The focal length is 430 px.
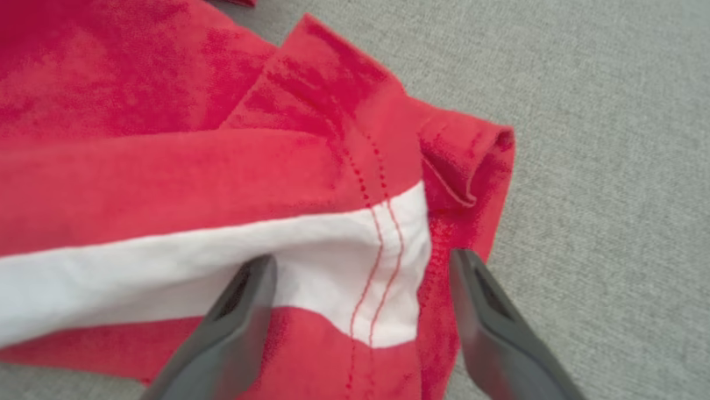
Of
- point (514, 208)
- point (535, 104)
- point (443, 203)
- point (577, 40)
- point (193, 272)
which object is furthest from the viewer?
point (577, 40)

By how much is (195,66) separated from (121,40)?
0.02 meters

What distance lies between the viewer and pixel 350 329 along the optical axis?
0.10 metres

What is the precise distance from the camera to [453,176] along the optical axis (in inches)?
4.32

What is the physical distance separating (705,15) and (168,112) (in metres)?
0.28

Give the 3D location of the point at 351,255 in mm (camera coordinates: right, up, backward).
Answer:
(-1, -13, -100)

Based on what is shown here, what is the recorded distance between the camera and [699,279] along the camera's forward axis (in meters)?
0.14

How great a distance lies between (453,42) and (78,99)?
0.451ft

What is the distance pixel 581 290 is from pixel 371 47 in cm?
11.4

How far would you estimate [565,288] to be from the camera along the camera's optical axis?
12.6 cm

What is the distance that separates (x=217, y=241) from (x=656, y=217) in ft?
0.46

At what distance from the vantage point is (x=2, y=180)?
0.09 metres

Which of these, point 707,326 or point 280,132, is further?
point 707,326

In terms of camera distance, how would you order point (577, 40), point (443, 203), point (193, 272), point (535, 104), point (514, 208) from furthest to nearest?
point (577, 40) → point (535, 104) → point (514, 208) → point (443, 203) → point (193, 272)

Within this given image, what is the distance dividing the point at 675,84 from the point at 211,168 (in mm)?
199

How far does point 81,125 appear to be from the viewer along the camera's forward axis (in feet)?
0.40

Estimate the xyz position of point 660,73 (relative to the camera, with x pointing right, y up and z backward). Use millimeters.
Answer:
(134, 55, -194)

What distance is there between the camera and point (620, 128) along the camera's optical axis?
0.17m

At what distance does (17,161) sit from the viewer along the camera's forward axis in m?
0.09

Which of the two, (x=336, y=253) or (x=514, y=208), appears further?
(x=514, y=208)

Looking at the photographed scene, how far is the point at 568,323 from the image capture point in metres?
0.12

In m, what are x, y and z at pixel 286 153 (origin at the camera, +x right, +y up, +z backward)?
(-0.016, 0.011, -0.101)
